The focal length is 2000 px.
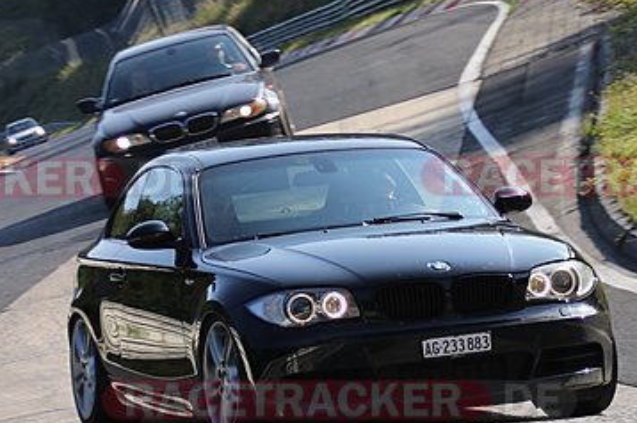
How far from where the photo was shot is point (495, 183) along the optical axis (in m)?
17.8

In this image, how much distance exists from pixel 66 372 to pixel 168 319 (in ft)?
14.6

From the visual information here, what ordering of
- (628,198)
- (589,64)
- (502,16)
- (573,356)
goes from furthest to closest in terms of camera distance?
(502,16) > (589,64) > (628,198) > (573,356)

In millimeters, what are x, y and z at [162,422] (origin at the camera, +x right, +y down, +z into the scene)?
(-817, 1107, 10476)

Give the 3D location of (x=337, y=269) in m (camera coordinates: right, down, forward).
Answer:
(0.08, 0.26, 8.92)

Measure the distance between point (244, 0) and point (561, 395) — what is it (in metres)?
53.6

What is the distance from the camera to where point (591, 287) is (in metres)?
9.23

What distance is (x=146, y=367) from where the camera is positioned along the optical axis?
32.9 ft

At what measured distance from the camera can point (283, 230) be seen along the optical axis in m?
9.84

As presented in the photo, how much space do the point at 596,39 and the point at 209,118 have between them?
24.8 feet

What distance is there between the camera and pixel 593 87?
2198 cm

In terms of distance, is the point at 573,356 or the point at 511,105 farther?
the point at 511,105

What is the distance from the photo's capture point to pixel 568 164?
60.3ft

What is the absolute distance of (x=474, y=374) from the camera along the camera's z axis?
28.8ft

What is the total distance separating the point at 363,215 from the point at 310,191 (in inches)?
14.3

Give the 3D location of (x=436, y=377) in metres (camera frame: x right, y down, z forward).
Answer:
(0.52, 0.73, 8.74)

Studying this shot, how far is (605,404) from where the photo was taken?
9.22 metres

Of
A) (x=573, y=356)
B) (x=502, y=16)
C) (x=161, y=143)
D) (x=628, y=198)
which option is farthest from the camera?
(x=502, y=16)

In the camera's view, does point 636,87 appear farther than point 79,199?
No

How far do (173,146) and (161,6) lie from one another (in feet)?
135

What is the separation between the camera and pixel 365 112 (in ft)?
86.4

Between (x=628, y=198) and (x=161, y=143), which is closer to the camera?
(x=628, y=198)

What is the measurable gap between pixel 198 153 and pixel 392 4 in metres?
36.1
